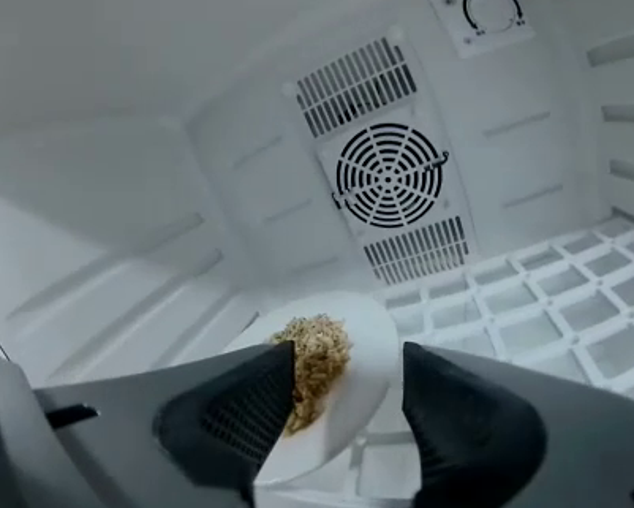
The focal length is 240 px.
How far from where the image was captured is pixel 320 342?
157 mm

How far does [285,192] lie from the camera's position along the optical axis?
0.21 meters

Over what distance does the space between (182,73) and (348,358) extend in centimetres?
22.5

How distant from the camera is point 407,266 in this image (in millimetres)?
205

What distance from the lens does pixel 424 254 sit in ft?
0.64

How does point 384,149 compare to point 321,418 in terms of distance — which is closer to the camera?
point 321,418

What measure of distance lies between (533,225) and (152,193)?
319 mm

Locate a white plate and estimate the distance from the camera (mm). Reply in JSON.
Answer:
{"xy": [358, 366], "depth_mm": 132}

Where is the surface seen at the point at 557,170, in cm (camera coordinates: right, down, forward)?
(18.6, -6.1, 12.4)

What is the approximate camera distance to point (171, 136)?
19.6cm

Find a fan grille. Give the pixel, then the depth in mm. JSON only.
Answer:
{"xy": [386, 173], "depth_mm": 164}

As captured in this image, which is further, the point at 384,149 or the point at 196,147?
the point at 196,147

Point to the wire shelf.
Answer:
(601,299)

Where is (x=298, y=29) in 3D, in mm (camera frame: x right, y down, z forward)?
(-19, -163, 132)

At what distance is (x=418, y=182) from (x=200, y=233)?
0.641 feet

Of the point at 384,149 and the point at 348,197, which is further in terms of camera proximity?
the point at 348,197

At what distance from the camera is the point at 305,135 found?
17.8 centimetres

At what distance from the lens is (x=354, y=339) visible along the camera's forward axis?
0.495 ft

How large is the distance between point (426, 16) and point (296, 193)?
17.4cm

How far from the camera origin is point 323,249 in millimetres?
222
